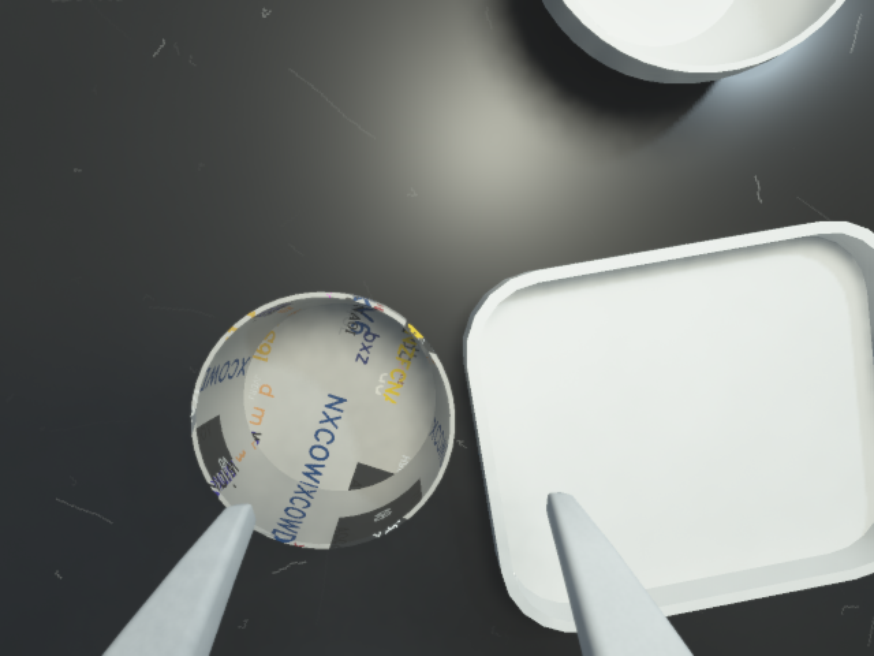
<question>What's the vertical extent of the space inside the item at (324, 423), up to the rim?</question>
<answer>about 34 millimeters</answer>
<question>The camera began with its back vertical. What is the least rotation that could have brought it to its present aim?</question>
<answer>about 84°</answer>
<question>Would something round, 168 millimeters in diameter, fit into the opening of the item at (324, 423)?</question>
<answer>no</answer>
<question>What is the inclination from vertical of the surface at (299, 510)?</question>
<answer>about 5°</answer>
